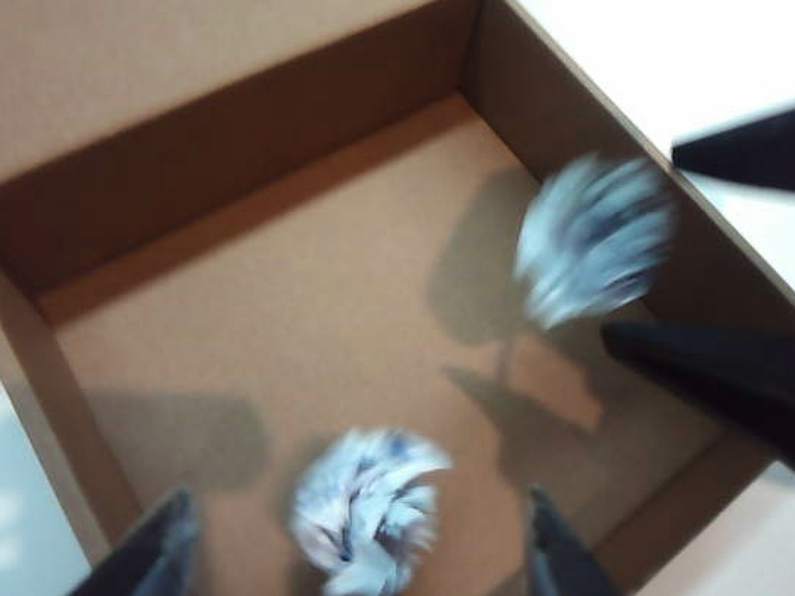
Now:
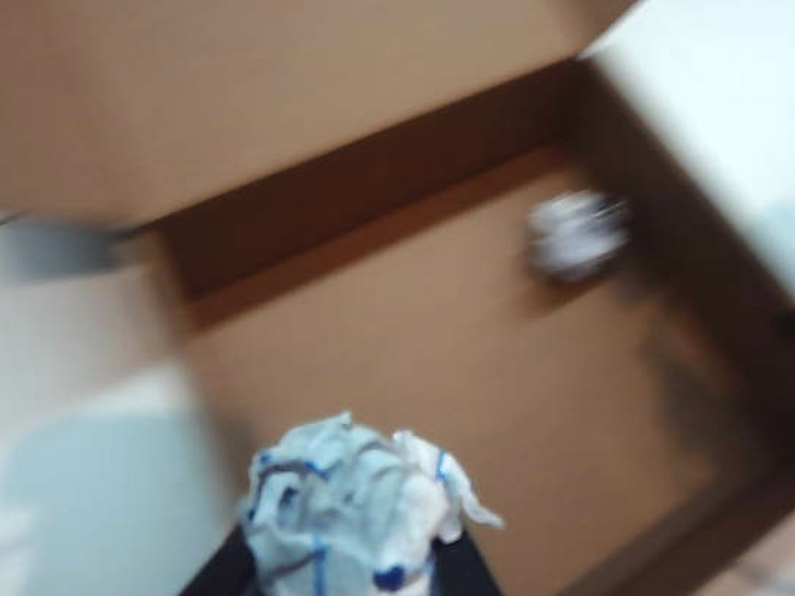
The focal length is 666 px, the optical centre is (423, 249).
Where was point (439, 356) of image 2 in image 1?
[329, 341]
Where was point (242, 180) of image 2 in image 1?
[69, 154]
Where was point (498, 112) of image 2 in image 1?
[380, 65]
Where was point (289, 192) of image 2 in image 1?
[136, 166]
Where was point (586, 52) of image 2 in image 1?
out of view
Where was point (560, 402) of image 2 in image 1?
[464, 380]
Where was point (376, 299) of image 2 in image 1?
[256, 282]
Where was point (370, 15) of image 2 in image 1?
out of view
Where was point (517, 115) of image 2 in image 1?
[404, 69]
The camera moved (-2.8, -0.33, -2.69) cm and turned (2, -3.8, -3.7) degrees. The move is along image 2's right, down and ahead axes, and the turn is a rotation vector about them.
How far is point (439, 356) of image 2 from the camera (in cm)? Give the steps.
In image 1: (329, 341)
Lens distortion: small
With the camera's turn undone = (329, 341) rotated by (-2, 3.8, 3.7) degrees = (367, 359)
Disparity in x = 367 - 439 = -72 px
Pixels from centre = 367 - 423 = -56 px
Depth = (focal length × move right - pixels from centre × move ahead) / disparity = (666 × (-2.8) - (-56) × (-2.69)) / (-72) = (-1864.8 - 150.64) / (-72) = -2015.44 / (-72) = 28.0 cm
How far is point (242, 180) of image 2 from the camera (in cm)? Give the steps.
In image 1: (69, 154)
Lens distortion: small
With the camera's turn undone = (69, 154) rotated by (-2, 3.8, 3.7) degrees = (131, 160)
Disparity in x = 131 - 242 = -111 px
Pixels from centre = 131 - 423 = -292 px
Depth = (focal length × move right - pixels from centre × move ahead) / disparity = (666 × (-2.8) - (-292) × (-2.69)) / (-111) = (-1864.8 - 785.48) / (-111) = -2650.28 / (-111) = 23.9 cm
